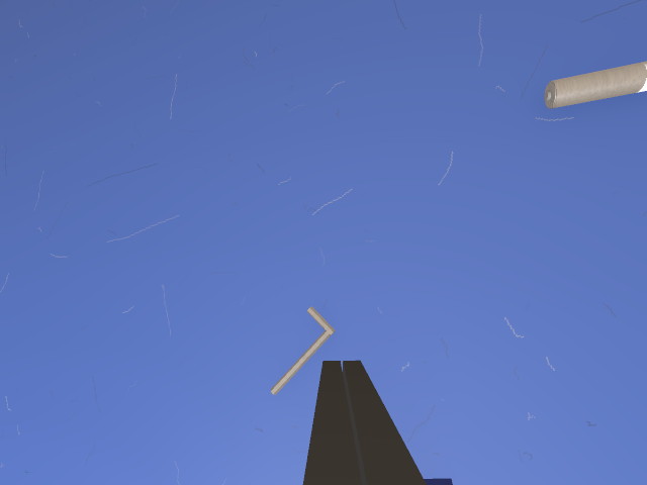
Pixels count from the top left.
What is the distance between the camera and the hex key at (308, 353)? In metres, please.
Depth: 0.137m.
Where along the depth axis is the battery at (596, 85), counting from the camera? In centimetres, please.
Somewhere near 11.9cm.
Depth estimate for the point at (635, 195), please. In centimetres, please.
11.8cm, roughly.
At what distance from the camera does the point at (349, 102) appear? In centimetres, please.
I'd say 15.5cm.
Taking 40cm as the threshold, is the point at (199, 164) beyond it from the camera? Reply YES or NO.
NO.
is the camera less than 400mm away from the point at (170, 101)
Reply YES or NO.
YES.
